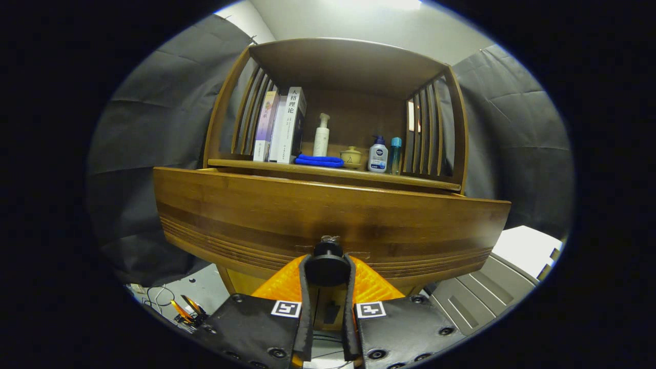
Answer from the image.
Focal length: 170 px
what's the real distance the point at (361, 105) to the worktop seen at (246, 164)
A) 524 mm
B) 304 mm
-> A
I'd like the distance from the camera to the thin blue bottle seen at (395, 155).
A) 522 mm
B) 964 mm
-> A
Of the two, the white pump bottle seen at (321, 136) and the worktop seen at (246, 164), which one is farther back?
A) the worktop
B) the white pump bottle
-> B
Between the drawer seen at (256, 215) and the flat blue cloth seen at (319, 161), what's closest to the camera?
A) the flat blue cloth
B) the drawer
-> B
